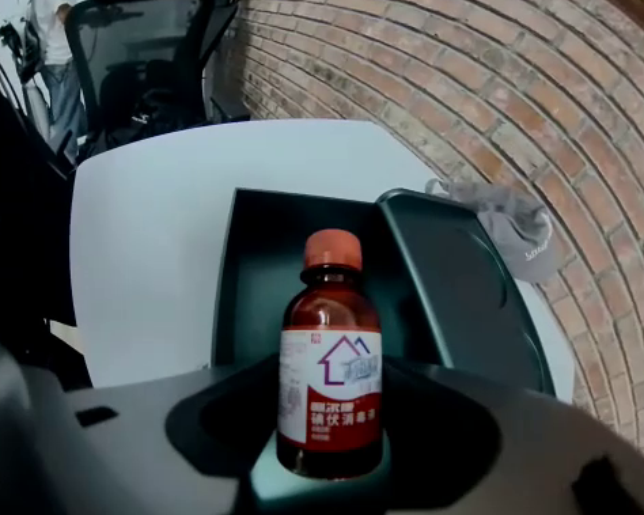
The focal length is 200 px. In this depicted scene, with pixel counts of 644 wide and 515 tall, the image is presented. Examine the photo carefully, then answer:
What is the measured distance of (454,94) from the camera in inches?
12.23

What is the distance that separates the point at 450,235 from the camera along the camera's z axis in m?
0.170

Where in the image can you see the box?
[235,283]

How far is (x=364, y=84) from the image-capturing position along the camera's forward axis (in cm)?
44.8

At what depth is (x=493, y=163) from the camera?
31.6cm

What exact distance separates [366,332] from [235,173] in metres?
0.231

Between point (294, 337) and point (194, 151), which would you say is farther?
point (194, 151)

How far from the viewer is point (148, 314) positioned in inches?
5.03

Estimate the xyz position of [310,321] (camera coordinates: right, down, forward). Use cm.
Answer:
(-0.5, 2.6, 8.1)

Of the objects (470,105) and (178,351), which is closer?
(178,351)

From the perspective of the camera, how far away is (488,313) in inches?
5.35

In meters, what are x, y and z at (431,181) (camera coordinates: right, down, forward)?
(0.193, -0.135, 0.323)

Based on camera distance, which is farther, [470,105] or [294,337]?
[470,105]

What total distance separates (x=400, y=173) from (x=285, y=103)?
64.5 centimetres

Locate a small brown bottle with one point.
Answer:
(330, 378)

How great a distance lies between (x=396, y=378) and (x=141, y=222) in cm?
23.5

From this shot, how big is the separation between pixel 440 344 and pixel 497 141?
0.430 meters

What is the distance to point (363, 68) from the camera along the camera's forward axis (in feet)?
1.398

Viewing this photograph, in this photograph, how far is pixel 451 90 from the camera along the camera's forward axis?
1.017 feet
